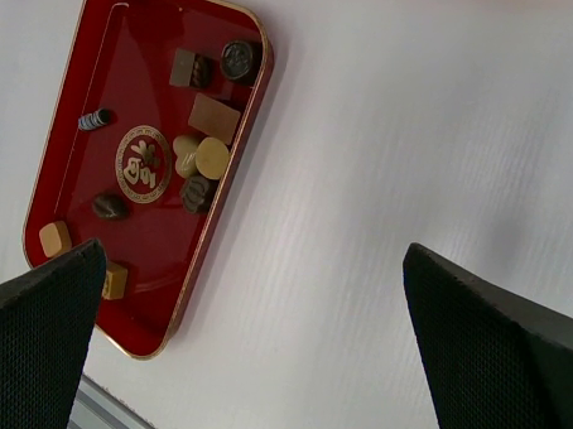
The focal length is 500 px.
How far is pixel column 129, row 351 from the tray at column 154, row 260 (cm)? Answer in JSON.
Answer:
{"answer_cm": 6.3}
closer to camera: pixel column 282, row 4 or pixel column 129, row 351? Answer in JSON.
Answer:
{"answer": "pixel column 282, row 4"}
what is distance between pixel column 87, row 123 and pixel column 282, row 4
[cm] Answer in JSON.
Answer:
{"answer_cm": 17.3}
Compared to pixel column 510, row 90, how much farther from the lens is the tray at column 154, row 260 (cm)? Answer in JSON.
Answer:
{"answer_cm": 11.2}
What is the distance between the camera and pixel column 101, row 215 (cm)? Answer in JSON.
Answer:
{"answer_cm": 35.2}
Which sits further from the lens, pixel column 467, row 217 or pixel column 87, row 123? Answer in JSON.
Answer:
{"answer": "pixel column 87, row 123"}
